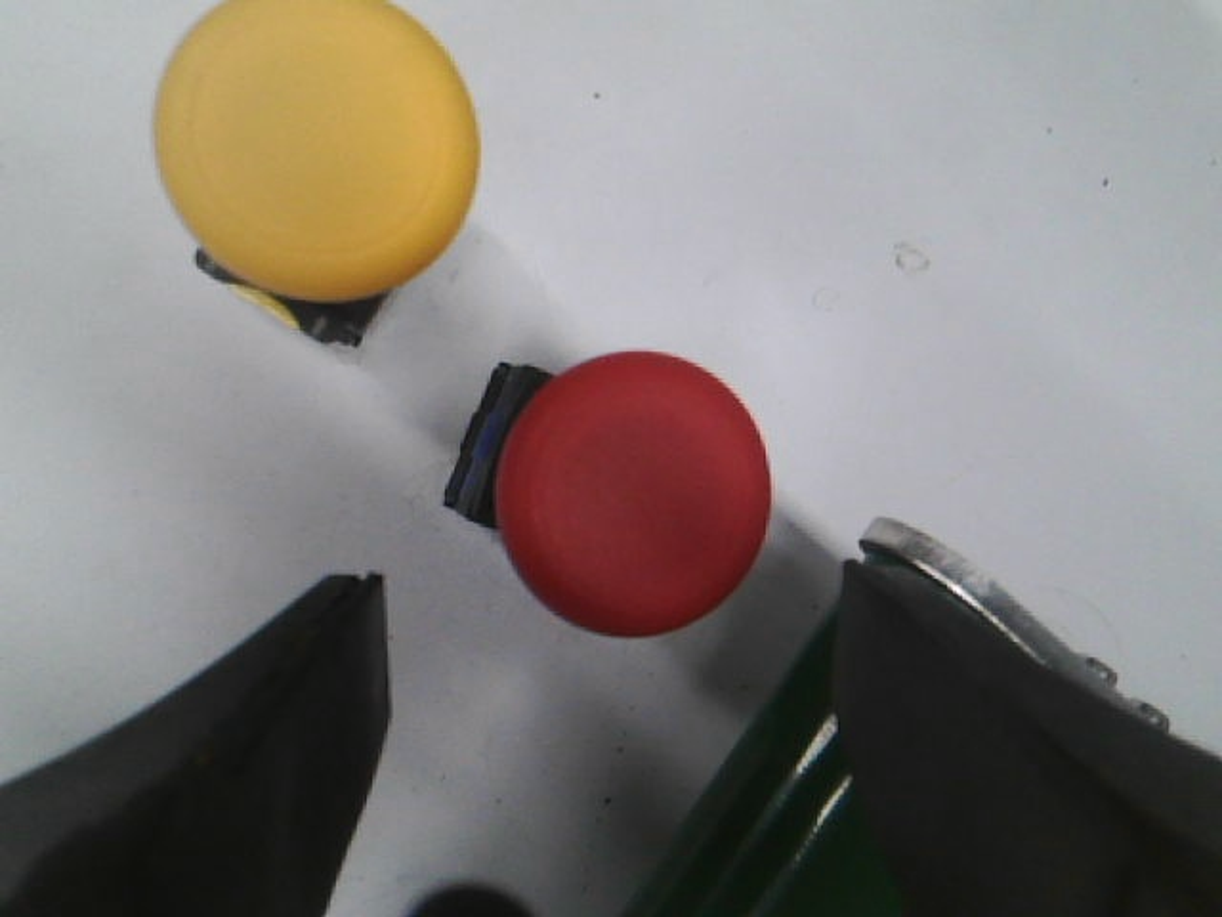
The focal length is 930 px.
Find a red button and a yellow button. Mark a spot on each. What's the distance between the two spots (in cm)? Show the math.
Red button: pixel (634, 486), depth ≈ 12.5 cm
Yellow button: pixel (319, 138), depth ≈ 11.4 cm
Difference across the image ≈ 5.8 cm
Depth difference = 12.5 - 11.4 = 1.1 cm
Total distance = sqrt(difference across the image^2 + depth difference^2) = sqrt(5.8^2 + 1.1^2) = 5.9 cm
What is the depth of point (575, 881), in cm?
19.9
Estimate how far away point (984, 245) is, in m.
0.223
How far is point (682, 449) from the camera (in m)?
0.126
